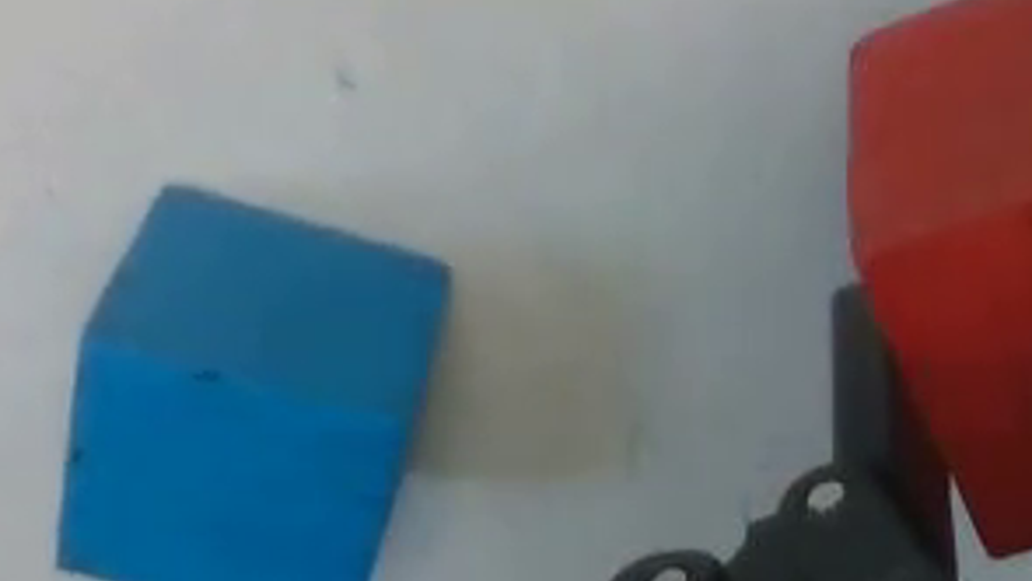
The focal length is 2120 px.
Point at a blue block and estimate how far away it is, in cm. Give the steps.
Pixel: (253, 344)
Edges: (79, 366), (407, 451)
Apparent span = sqrt((407 - 79)^2 + (451 - 366)^2) = 339 px
True span ≈ 5.0 cm
Depth = focal length * true span / apparent span = 2120 * 5.0 / 339 = 31.3 cm
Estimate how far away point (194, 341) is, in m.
0.331
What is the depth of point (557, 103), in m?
0.349
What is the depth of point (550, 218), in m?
0.363
